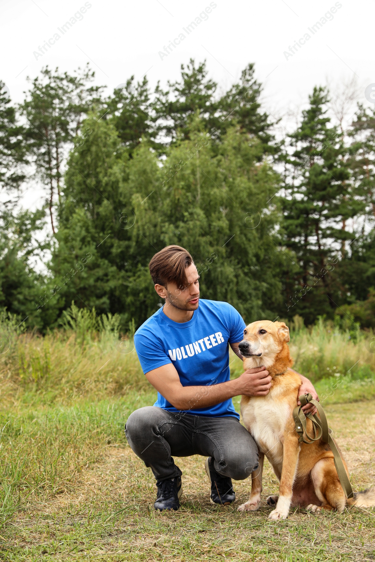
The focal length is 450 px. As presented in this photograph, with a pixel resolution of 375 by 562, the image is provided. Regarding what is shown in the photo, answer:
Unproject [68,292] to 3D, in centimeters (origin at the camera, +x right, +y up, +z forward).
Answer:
(-488, -49, 1859)

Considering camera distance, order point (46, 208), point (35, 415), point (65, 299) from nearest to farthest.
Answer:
point (35, 415), point (65, 299), point (46, 208)

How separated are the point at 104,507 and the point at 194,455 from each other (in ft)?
6.63

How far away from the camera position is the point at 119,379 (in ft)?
25.4

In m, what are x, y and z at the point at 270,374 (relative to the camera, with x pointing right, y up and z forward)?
(0.57, -0.65, 3.14)

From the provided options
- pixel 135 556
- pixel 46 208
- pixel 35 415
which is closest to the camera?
pixel 135 556

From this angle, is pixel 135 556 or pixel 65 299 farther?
pixel 65 299

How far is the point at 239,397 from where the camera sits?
7.78 m

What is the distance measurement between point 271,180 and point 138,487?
66.3ft

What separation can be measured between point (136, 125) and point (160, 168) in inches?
281

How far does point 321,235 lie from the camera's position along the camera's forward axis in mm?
24922

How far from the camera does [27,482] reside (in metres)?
3.46

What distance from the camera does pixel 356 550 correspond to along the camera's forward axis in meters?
2.41

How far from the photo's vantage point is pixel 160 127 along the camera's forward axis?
995 inches

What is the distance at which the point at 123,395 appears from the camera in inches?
296

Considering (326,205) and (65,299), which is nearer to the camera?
(65,299)

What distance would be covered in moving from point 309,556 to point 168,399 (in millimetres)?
1260

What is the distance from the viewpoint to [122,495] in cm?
351

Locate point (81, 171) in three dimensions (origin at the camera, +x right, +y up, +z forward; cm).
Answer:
(-499, 513, 2134)

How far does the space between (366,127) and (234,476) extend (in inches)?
988

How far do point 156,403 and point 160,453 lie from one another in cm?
43

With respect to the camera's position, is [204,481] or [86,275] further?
[86,275]

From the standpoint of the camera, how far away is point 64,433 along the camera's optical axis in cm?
456
